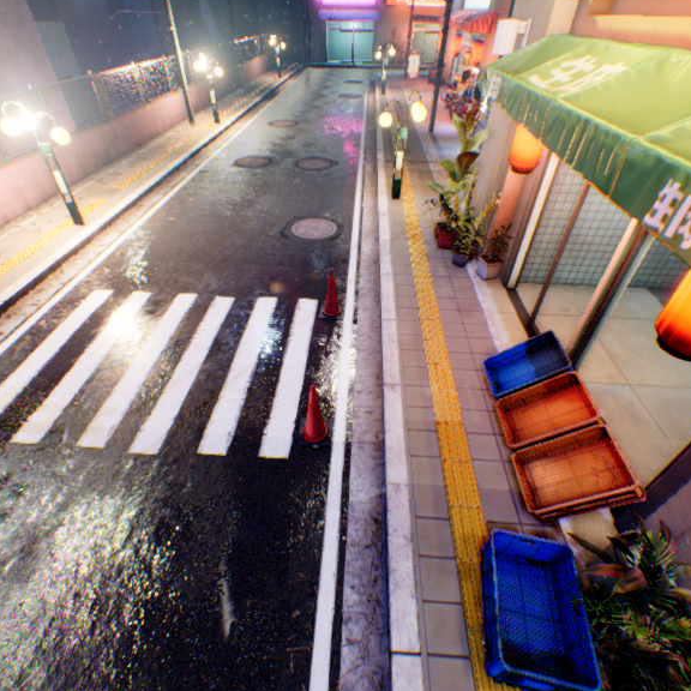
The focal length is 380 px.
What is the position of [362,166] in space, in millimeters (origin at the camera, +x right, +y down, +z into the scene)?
(577, -6004, 12591)

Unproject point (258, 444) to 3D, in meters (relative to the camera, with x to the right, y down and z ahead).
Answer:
(-1.04, 1.17, 4.61)

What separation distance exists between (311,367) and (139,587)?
3079 millimetres

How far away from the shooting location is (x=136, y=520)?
394cm

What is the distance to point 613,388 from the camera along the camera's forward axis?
510 centimetres

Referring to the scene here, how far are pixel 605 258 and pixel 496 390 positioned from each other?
3.63 m

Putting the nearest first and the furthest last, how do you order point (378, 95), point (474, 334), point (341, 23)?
point (474, 334) → point (378, 95) → point (341, 23)

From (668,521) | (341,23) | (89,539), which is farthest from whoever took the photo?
(341,23)

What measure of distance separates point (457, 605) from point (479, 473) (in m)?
1.29

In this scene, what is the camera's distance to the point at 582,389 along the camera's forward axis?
13.6 ft

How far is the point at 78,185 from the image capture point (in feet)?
33.5

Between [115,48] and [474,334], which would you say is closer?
[474,334]

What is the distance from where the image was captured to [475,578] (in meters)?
3.42

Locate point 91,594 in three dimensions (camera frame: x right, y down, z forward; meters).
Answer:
(-2.24, 2.19, 3.46)

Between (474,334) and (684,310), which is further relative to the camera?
(474,334)

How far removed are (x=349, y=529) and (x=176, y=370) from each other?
3279 millimetres

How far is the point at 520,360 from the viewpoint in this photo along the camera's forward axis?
505 centimetres

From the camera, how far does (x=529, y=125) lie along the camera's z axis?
3.59 metres

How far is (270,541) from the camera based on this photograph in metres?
3.81

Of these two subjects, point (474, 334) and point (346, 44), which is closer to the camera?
point (474, 334)

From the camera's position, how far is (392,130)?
50.9ft

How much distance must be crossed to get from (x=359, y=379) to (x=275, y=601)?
2.75 m

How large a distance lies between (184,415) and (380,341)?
117 inches
